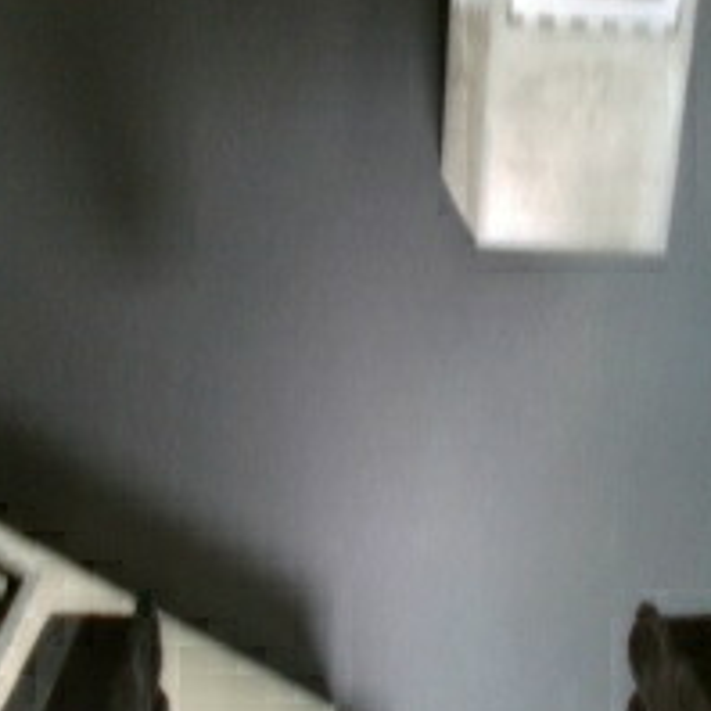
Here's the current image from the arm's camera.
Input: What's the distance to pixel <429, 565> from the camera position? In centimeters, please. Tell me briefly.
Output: It's 13.5 cm away.
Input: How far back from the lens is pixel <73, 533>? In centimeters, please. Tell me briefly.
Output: 12.8 cm.
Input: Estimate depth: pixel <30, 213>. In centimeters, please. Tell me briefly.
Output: Around 11.4 cm.
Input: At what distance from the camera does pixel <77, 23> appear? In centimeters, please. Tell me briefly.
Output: About 10.8 cm.
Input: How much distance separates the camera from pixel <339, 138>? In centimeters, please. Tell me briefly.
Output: Pixel <339, 138> sits about 11.4 cm away.
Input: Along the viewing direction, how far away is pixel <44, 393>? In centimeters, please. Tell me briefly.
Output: I'd say 12.1 cm.
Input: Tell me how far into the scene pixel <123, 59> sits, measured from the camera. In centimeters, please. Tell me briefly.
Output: Approximately 10.9 cm.
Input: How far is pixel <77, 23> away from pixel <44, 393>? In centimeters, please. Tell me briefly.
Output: 4.4 cm or so.
